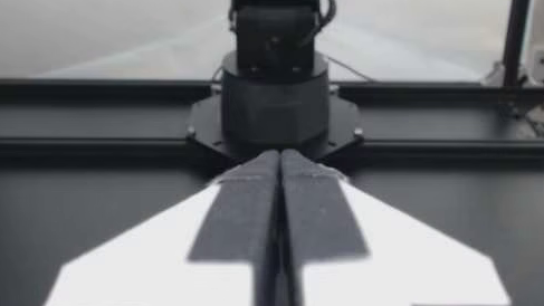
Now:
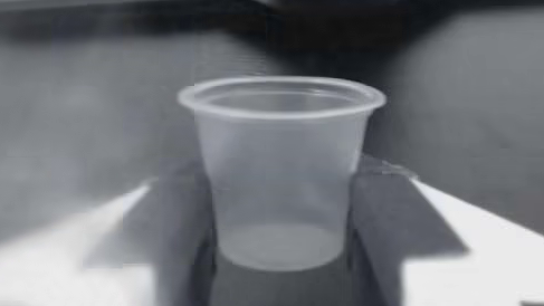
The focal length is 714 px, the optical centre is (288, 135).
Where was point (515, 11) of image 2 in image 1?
[399, 173]
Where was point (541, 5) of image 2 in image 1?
[417, 169]
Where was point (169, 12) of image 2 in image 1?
[149, 154]
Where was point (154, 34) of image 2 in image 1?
[138, 170]
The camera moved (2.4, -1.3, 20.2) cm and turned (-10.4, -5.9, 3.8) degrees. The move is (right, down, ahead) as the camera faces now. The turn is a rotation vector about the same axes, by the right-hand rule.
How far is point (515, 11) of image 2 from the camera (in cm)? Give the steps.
Same point in image 1: (399, 173)
Lens distortion: small
With the camera's turn undone = (399, 173) rotated by (10.4, 5.9, -3.8) degrees = (475, 32)
Disparity in x = 475 − 515 = -40 px
Pixels from centre = 475 − 288 = 187 px
Depth = (focal length × move right − pixels from centre × move ahead) ÷ disparity = (714 × 2.4 − 187 × 20.2) ÷ (-40) = (1713.6 − 3777.4) ÷ (-40) = -2063.8 ÷ (-40) = 51.6 cm
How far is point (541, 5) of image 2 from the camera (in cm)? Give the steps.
Same point in image 1: (417, 169)
Lens distortion: small
With the camera's turn undone = (417, 169) rotated by (10.4, 5.9, -3.8) degrees = (494, 27)
Disparity in x = 494 − 541 = -47 px
Pixels from centre = 494 − 288 = 206 px
Depth = (focal length × move right − pixels from centre × move ahead) ÷ disparity = (714 × 2.4 − 206 × 20.2) ÷ (-47) = (1713.6 − 4161.2) ÷ (-47) = -2447.6 ÷ (-47) = 52.1 cm
